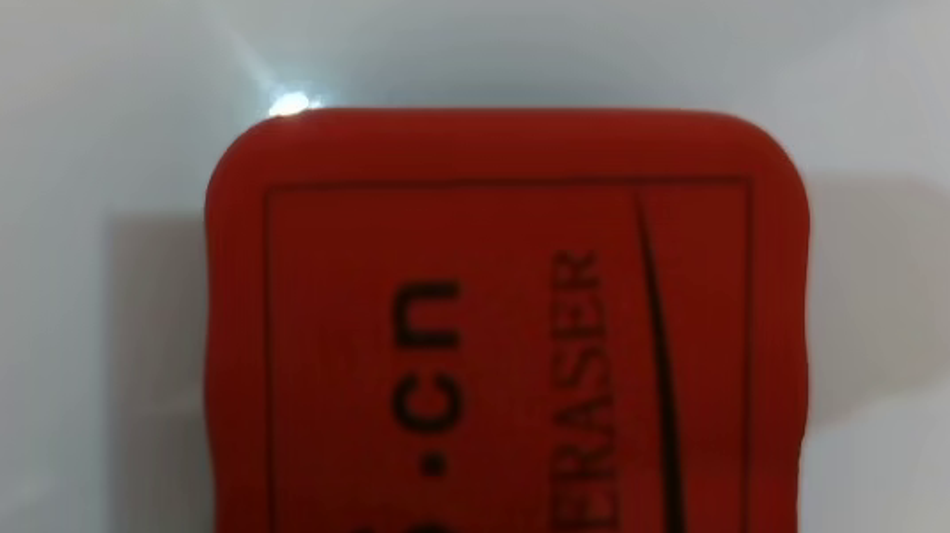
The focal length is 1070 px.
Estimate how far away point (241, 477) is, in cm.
9.0
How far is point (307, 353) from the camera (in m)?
0.089
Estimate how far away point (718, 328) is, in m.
0.090
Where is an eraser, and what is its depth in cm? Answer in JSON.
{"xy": [509, 422], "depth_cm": 9.0}
